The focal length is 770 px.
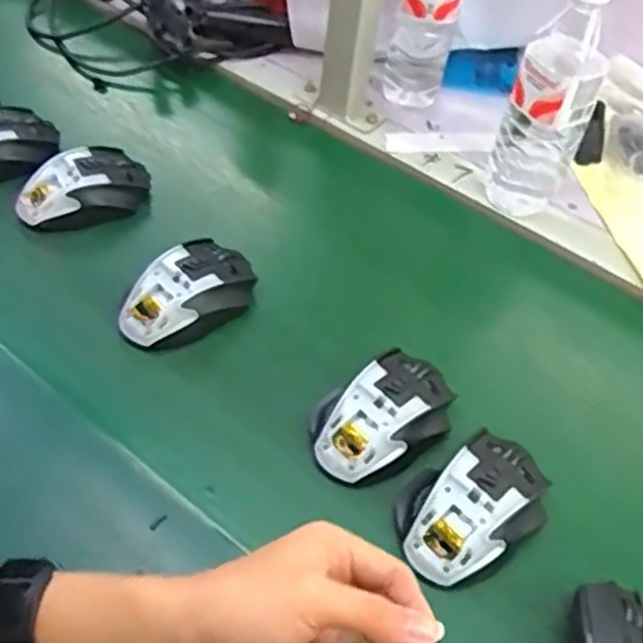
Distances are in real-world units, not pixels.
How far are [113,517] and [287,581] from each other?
0.215 meters

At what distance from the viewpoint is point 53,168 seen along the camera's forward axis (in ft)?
2.196

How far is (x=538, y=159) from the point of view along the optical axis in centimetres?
66.9

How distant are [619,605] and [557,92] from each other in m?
0.386

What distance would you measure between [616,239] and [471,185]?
145mm

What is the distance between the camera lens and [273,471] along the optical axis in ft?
1.980

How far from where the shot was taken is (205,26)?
0.856m

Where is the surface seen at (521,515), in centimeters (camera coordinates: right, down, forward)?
(12.8, 12.4, 50.8)

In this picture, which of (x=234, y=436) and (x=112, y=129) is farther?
(x=112, y=129)

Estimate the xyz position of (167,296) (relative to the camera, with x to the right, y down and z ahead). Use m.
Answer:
(-0.120, -0.020, 0.597)

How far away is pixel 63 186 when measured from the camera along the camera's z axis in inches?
26.14

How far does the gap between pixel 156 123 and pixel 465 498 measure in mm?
520

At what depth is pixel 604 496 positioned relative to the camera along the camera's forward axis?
70.8cm

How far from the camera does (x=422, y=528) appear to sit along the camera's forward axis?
0.502 meters

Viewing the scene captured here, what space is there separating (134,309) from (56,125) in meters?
0.270

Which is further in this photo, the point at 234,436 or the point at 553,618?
the point at 234,436

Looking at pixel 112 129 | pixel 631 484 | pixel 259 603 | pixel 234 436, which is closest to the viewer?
pixel 259 603

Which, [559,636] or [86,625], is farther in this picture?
[559,636]

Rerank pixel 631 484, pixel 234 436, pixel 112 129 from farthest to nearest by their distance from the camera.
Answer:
pixel 112 129, pixel 631 484, pixel 234 436

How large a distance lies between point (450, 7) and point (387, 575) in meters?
0.575

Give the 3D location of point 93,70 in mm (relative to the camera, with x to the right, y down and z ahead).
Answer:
(-255, -281, 842)

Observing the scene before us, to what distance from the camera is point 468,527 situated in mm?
503

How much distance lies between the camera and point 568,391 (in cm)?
74.5
